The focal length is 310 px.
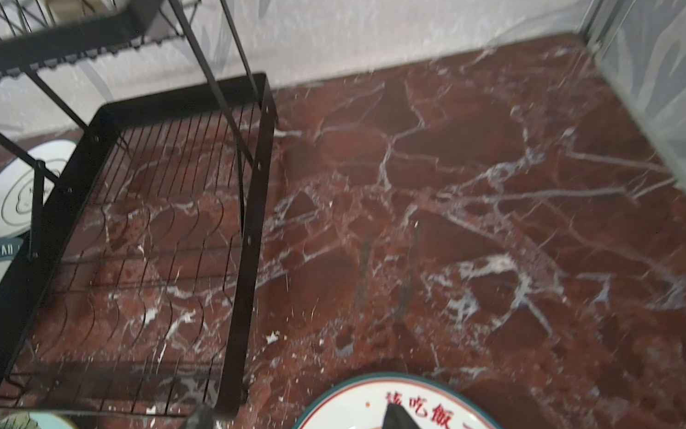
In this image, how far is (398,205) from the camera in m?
0.383

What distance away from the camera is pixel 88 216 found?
42.7 centimetres

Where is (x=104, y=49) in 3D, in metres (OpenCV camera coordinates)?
(-0.158, -0.102, 0.192)

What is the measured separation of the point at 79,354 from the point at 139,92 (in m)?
0.458

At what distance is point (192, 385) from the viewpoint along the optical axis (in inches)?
11.26

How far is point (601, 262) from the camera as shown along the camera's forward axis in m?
0.327

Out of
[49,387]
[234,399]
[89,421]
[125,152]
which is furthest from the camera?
[125,152]

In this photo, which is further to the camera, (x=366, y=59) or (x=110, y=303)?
(x=366, y=59)

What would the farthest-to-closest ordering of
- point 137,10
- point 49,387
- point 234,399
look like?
1. point 49,387
2. point 234,399
3. point 137,10

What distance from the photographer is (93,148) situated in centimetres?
43.0

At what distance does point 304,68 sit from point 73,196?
0.407m

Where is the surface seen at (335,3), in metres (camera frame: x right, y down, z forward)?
(-0.016, -0.289, 0.489)

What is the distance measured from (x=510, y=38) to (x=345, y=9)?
0.258 meters

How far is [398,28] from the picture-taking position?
20.68 inches

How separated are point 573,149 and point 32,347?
0.682 metres

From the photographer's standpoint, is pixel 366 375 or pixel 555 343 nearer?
pixel 366 375

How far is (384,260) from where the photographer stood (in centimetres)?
34.6

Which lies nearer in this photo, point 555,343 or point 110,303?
point 555,343

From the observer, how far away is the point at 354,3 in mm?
492

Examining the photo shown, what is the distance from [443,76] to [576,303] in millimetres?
328

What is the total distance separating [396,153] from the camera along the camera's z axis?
42.6cm

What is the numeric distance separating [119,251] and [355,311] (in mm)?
331

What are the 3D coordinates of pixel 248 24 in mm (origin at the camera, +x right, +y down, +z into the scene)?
(-154, -278, 496)
